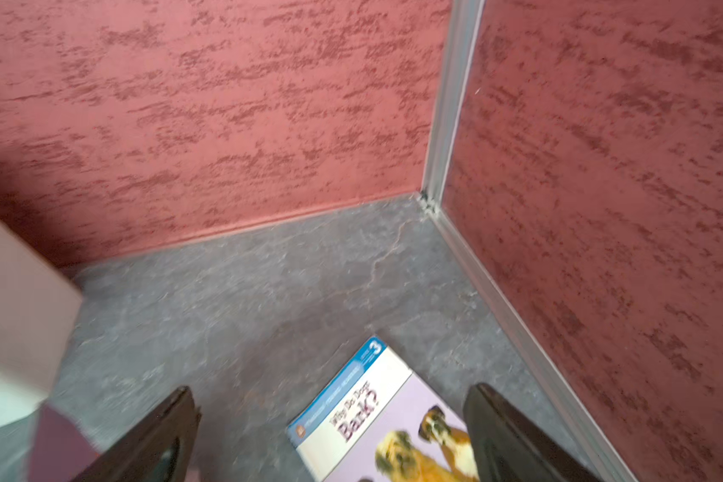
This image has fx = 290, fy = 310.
I'm aiming for the book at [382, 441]: left or right from here? Tell me briefly.
Answer: That's right.
How far in the gripper's pointing direction does the book lie beyond the fingertips in inches? Tell me briefly.
Answer: 5.0 inches.
Give the vertical distance between the gripper's pointing direction and the book in the hand-mounted camera view. Measure in inches. Tell me briefly.
Answer: That's 9.3 inches down, gripper frame.
